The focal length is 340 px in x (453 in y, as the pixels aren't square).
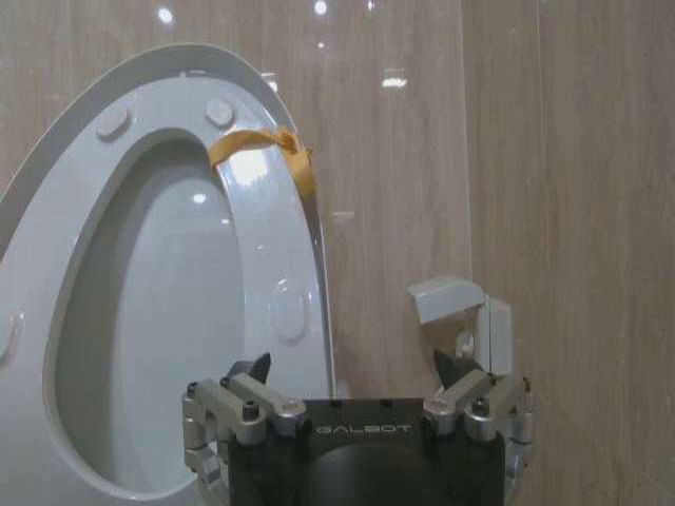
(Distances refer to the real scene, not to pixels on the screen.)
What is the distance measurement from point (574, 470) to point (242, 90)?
0.547 metres

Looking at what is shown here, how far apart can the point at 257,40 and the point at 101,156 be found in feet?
1.301

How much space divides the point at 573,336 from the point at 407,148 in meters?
0.382

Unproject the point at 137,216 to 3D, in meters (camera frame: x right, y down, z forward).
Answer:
(-0.251, -0.040, 0.418)

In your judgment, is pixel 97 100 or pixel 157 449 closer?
pixel 157 449

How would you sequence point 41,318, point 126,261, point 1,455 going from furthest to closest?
point 126,261, point 41,318, point 1,455

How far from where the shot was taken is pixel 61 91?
26.74 inches

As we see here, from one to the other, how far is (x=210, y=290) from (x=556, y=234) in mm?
443

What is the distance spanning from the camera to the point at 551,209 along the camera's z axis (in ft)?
1.512

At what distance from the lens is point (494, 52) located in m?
0.610

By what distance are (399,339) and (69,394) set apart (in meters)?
0.495

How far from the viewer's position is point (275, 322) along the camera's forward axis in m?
0.316

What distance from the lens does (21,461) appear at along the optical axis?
0.311m

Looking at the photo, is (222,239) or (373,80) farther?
(373,80)

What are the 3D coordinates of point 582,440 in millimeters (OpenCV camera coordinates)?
(288, 162, 408)

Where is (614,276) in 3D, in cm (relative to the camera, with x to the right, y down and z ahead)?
(28.5, 1.3, 35.6)

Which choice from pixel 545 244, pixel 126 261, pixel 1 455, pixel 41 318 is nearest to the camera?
pixel 1 455

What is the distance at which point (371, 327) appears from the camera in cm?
65.7

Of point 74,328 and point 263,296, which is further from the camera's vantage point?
point 74,328

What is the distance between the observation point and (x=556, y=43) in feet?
1.454

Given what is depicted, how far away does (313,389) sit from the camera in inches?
11.66

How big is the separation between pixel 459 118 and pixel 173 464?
0.642 meters

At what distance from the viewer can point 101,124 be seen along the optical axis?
0.403 meters
